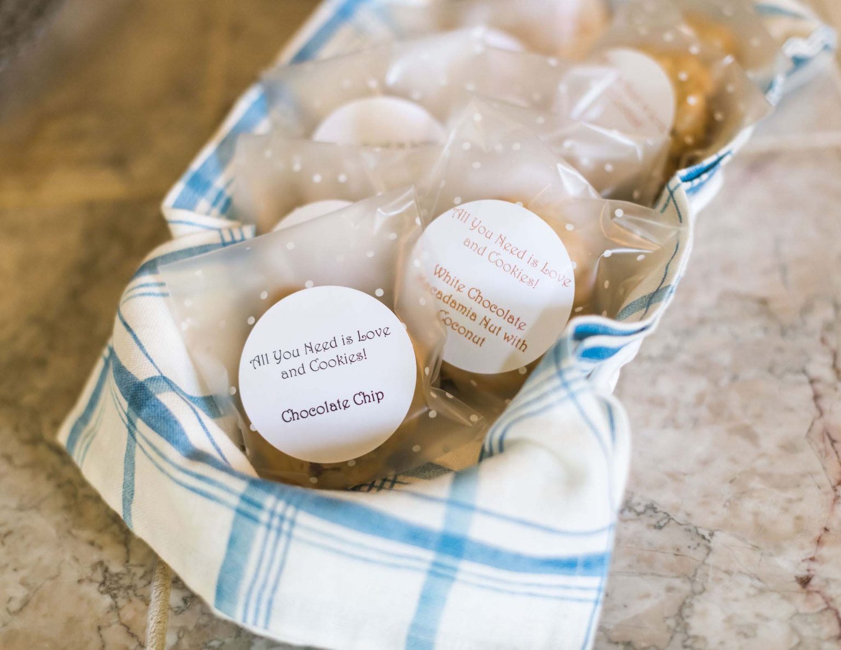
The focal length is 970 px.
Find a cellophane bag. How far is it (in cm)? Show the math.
Position in the image: (338, 362)
Endpoints: (240, 244), (421, 463)
Size in the image = sqrt((421 - 240)^2 + (463 - 244)^2) = 284 px
Real size: about 10.3 cm
Depth = focal length * real size / size in the image = 970 * 10.3 / 284 = 35.2 cm
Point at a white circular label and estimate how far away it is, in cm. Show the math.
Position in the image: (327, 374)
Endpoints: (258, 431), (396, 317)
Size in the image = sqrt((396 - 258)^2 + (431 - 317)^2) = 179 px
Real size: about 6.3 cm
Depth = focal length * real size / size in the image = 970 * 6.3 / 179 = 34.1 cm
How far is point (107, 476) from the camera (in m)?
0.349
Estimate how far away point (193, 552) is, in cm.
31.4
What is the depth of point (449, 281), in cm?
35.8
